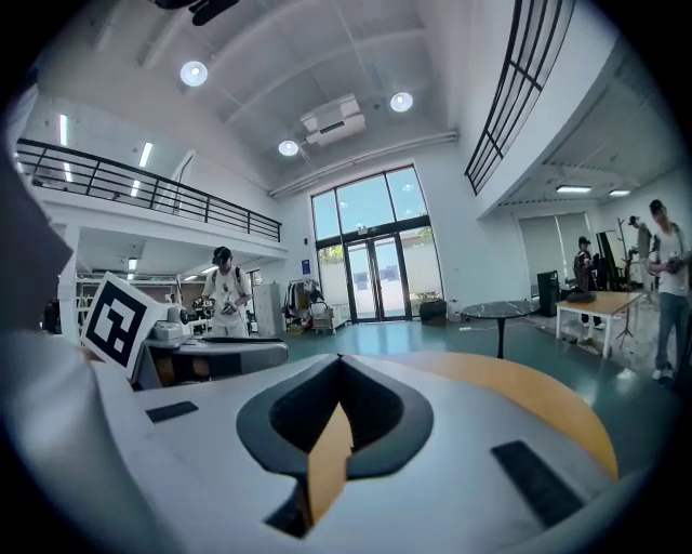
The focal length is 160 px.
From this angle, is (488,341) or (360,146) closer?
(488,341)

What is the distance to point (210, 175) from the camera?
9.764ft

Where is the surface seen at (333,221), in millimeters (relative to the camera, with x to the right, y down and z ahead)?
(-247, -1592, 4698)

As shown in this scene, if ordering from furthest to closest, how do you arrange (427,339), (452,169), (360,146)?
(360,146), (452,169), (427,339)

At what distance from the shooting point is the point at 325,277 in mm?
4761

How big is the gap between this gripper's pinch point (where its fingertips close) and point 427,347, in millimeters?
2736

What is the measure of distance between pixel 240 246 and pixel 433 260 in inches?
182.09

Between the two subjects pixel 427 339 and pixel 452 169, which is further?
pixel 452 169

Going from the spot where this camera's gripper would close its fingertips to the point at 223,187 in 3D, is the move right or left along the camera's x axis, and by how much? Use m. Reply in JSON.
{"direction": "left", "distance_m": 2.995}

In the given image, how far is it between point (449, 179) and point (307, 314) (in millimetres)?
5036

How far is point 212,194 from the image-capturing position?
3045 mm

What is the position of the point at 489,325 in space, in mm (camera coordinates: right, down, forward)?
(2728, 926, 2363)

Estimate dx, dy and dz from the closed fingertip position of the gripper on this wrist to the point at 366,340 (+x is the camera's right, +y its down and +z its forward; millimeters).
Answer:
(477, 1220, 2950)

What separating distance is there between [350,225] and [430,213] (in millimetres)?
2122

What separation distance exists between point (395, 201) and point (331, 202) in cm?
189.0

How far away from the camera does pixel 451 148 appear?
316.6 centimetres

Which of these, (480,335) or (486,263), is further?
(486,263)

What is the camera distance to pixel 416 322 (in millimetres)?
3551

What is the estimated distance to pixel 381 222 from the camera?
417.5cm

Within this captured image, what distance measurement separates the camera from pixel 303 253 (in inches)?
189.24

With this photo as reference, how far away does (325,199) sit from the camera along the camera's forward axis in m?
4.82

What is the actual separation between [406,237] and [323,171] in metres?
2.92

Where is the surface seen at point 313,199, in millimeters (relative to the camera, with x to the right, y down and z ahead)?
(-930, -2436, 4971)

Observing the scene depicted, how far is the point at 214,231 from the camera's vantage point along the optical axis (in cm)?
280.9

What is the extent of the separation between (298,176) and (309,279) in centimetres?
328.6

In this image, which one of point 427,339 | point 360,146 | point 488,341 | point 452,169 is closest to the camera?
point 488,341

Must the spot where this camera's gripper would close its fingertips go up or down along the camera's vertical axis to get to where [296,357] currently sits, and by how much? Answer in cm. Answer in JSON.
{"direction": "down", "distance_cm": 137.3}
